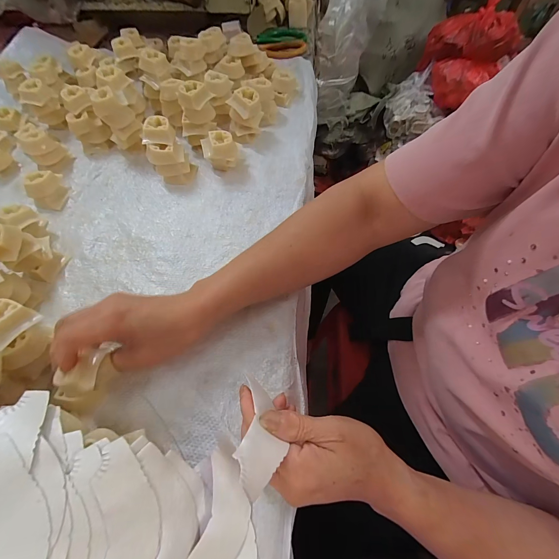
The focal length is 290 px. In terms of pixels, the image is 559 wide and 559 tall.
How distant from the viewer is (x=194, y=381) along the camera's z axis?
0.28 m

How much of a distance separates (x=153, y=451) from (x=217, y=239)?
23.2 centimetres

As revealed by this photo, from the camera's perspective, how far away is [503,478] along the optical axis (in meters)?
0.27

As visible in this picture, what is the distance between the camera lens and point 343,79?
3.461 feet

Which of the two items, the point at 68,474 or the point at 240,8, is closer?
the point at 68,474

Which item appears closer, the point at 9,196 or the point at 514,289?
the point at 514,289

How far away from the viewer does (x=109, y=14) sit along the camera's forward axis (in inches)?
24.27

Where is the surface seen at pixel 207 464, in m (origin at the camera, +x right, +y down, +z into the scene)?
(-0.059, 0.152, 0.238)

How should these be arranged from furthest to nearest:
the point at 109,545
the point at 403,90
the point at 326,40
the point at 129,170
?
1. the point at 403,90
2. the point at 326,40
3. the point at 129,170
4. the point at 109,545

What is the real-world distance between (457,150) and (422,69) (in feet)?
4.13

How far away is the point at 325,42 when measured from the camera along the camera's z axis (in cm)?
102.4

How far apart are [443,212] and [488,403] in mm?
164

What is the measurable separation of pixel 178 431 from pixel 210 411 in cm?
3.3

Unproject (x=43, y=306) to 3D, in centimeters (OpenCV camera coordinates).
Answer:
(-26.2, 3.1, 32.0)

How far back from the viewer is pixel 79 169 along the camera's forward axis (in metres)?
0.43

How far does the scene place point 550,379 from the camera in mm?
194

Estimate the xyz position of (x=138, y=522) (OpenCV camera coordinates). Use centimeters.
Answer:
(-9.4, 16.2, 19.2)

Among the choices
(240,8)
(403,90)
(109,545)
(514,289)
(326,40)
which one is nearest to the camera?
(109,545)

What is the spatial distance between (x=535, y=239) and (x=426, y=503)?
0.20m

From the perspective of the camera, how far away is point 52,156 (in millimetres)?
411

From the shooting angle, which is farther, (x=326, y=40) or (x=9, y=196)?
(x=326, y=40)

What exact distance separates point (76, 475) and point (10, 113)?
561 mm

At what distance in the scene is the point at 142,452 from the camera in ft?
0.67
